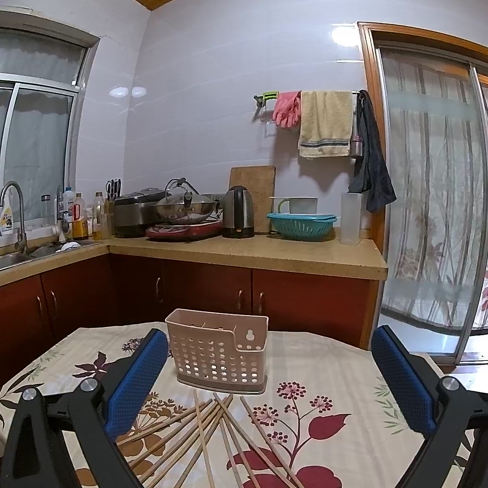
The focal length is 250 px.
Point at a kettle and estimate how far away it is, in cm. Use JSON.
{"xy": [237, 207], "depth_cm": 105.4}
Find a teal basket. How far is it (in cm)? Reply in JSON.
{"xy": [291, 226], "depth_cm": 102.4}
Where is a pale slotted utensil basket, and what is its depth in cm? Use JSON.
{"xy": [219, 351], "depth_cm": 41.5}
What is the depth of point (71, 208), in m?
1.10
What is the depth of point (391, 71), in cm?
108.8
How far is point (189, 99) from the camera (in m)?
1.31
